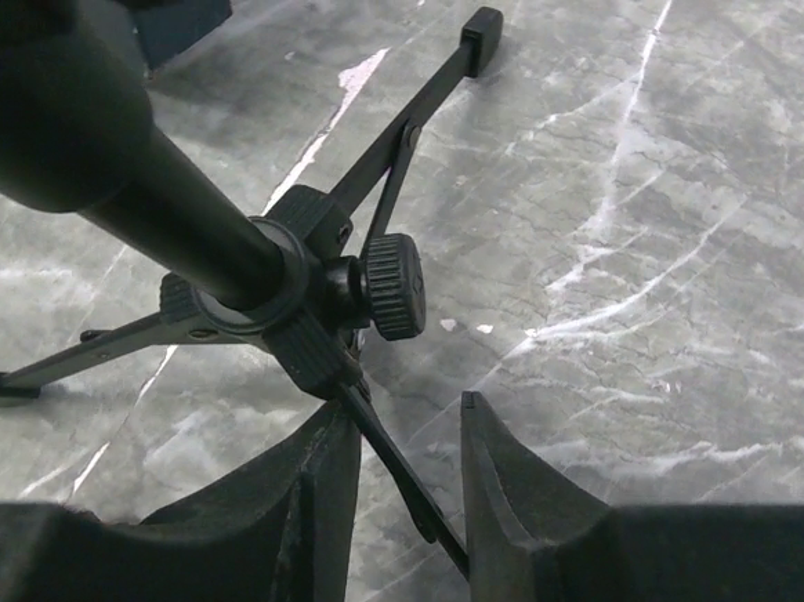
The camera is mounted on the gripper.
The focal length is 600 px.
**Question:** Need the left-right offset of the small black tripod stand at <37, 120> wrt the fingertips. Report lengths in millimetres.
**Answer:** The left/right displacement of the small black tripod stand at <37, 120> relative to the tool tip is 28 millimeters to the left.

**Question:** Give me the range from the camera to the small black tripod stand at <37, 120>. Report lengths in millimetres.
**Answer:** The range from the camera to the small black tripod stand at <37, 120> is 51 millimeters.

